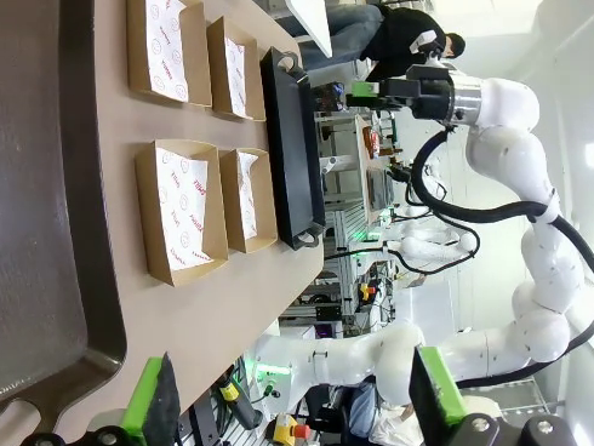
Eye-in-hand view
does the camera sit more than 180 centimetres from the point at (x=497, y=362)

no

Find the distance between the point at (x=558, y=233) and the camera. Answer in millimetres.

~656 millimetres

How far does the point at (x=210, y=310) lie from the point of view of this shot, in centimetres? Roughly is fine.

~53 centimetres

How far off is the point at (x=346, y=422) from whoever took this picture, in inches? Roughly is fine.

~122 inches

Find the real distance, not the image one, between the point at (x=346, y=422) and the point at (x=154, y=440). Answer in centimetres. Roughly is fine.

~336 centimetres

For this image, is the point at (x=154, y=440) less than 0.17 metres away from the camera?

yes

